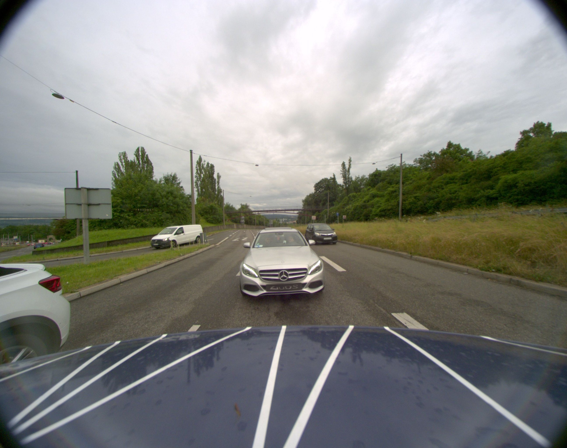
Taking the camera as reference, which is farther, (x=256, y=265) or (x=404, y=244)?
(x=404, y=244)

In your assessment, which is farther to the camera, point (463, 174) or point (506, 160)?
point (463, 174)

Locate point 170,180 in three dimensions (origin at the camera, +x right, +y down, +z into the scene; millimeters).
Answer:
(-19394, -7713, 33751)

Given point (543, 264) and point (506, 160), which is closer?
point (543, 264)

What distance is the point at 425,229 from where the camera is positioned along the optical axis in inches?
387

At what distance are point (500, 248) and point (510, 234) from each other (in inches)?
31.3

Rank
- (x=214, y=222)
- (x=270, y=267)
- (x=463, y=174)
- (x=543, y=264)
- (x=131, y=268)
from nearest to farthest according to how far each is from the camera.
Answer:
(x=270, y=267), (x=543, y=264), (x=131, y=268), (x=463, y=174), (x=214, y=222)

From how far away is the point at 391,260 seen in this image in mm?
8298

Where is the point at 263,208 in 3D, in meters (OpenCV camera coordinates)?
(-8.15, -6.85, 75.41)

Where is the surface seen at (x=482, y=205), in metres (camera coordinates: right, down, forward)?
(21.90, -2.28, 22.05)

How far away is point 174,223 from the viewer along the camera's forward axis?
30.5 metres

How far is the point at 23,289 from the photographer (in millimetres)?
2011

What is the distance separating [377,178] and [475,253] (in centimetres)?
7394

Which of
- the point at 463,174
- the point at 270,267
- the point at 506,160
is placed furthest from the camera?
the point at 463,174

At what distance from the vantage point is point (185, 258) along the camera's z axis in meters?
9.89

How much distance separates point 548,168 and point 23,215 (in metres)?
100

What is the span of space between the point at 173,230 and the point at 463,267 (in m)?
20.4

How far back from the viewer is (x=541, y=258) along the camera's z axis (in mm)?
4981

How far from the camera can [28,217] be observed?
51.3 meters

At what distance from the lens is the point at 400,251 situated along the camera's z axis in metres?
9.15

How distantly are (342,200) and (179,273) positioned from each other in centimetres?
6737

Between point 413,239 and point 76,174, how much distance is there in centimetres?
4235

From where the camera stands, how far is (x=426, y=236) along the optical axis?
9175 millimetres
